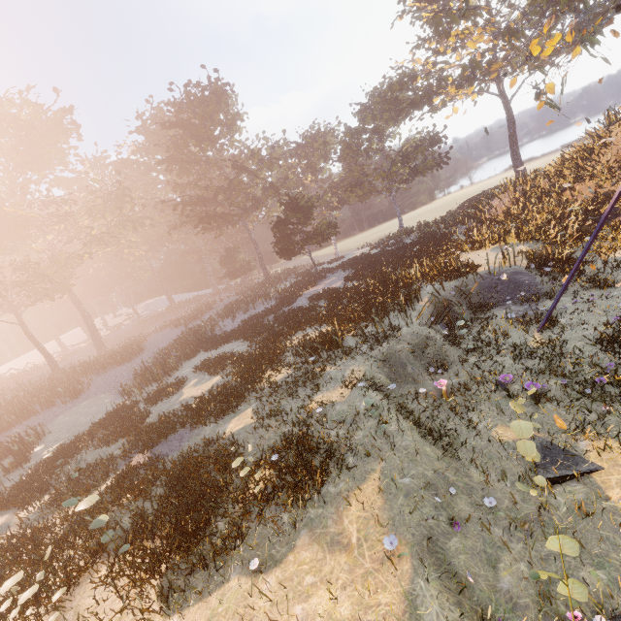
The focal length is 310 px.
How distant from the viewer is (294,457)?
26.7 ft

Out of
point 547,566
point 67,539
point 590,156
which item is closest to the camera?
point 547,566

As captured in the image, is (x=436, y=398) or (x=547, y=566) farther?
(x=436, y=398)

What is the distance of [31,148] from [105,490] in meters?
51.9

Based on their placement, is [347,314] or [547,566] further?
[347,314]

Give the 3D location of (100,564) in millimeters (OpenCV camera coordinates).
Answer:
(-5315, 6419, 7855)

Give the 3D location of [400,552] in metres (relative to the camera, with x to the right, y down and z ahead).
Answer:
(1.53, 4.13, 5.29)

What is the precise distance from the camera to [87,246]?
4462 centimetres

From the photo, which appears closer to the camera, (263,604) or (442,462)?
(263,604)

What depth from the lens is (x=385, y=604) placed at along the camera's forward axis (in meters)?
4.73

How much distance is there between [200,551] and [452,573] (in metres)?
4.89

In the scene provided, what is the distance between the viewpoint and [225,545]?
651cm

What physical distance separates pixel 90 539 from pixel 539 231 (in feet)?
78.7

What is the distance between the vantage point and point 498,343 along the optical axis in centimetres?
1144

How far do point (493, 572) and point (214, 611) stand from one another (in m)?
5.04

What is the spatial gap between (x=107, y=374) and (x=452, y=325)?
34.2 meters

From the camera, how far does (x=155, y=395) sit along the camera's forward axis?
1866 centimetres

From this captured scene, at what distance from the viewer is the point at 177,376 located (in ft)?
65.0

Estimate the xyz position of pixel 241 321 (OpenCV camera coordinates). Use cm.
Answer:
(-634, 102, 2838)

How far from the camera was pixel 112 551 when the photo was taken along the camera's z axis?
812 cm

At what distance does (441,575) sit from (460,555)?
83 cm

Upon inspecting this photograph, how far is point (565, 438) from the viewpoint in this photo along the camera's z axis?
7.07 metres

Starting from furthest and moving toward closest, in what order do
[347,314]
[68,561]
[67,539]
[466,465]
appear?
[347,314]
[67,539]
[68,561]
[466,465]
